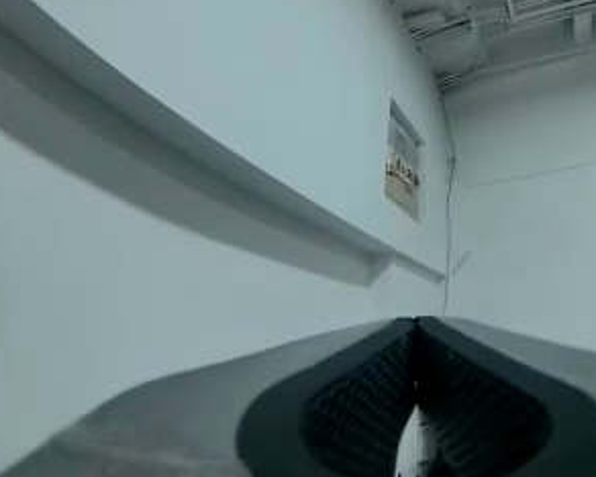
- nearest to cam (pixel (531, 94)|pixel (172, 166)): pixel (172, 166)
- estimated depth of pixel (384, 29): 1.377 metres
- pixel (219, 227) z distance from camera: 0.852 metres
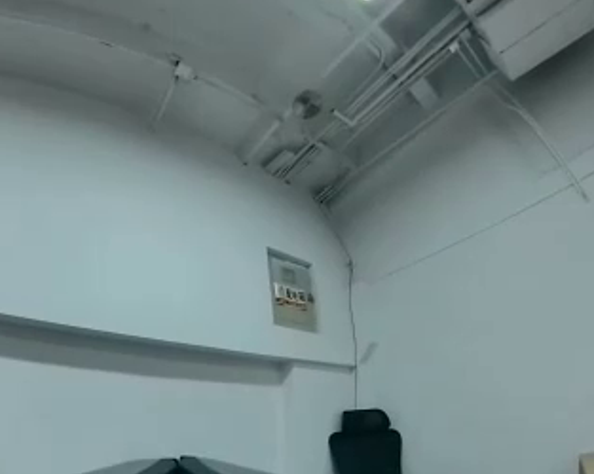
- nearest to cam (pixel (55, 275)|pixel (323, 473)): pixel (55, 275)
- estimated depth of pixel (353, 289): 2.520 metres
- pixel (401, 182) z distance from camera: 2.562 metres
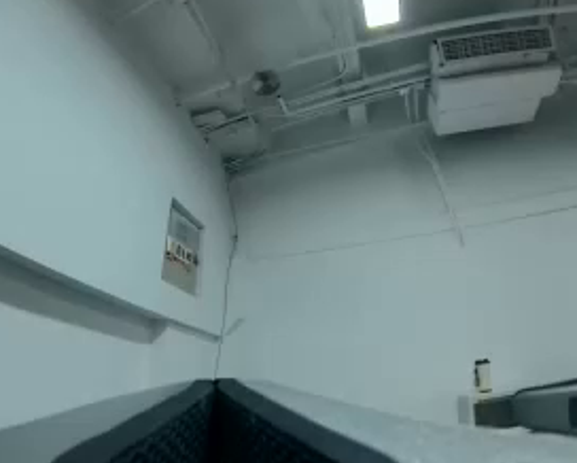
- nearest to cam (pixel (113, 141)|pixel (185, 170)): pixel (113, 141)
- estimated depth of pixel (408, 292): 2.248 metres
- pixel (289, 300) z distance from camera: 2.420 metres
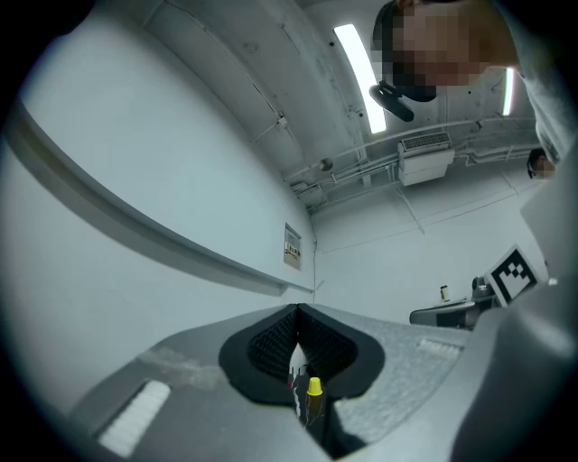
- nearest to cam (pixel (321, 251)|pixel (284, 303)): pixel (284, 303)
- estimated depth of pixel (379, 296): 1.542 metres
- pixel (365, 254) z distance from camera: 1.920 metres
